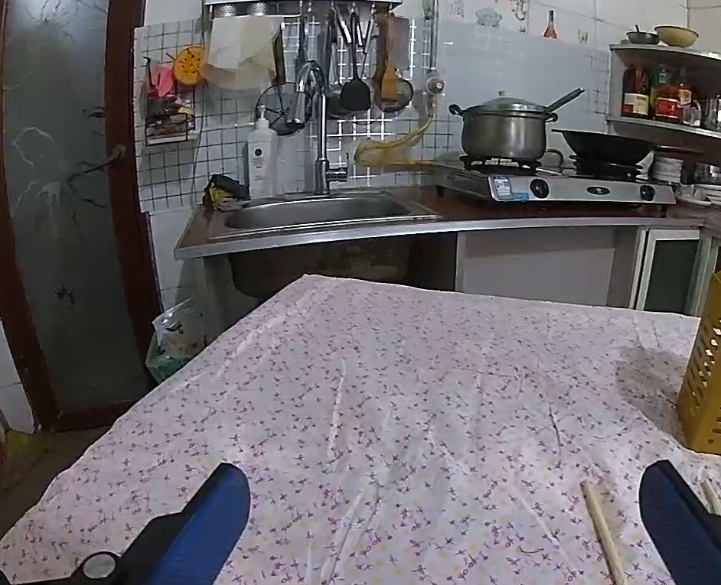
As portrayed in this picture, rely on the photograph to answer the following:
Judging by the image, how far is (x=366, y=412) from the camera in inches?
14.44

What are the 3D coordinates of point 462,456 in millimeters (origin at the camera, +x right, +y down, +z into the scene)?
(69, 114, 310)

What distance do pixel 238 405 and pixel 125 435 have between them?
101 mm

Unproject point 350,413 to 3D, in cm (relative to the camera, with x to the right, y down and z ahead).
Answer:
(-0.9, 9.5, 36.7)

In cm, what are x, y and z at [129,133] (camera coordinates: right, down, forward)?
(-74.1, -50.7, 130.9)

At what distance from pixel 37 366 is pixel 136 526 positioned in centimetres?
164.0

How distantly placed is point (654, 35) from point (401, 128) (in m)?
1.141

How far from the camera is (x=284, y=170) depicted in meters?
1.450

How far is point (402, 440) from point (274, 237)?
685 mm

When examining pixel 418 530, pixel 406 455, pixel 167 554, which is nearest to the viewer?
pixel 167 554

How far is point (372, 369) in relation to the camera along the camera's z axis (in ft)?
1.402

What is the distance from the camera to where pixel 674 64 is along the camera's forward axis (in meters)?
1.481

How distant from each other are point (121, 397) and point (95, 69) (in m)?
1.149

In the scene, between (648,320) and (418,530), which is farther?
(648,320)

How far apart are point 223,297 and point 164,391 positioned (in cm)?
63.8

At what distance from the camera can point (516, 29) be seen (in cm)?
148.8

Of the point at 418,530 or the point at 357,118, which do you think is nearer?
the point at 418,530

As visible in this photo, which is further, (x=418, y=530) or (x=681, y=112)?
(x=681, y=112)

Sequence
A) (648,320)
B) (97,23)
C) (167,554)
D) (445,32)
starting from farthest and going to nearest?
(445,32) > (97,23) > (648,320) > (167,554)

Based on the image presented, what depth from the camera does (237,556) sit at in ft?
0.775

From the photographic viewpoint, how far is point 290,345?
1.554 feet

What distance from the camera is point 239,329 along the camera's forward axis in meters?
0.509

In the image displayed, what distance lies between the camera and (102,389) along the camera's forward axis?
1576mm
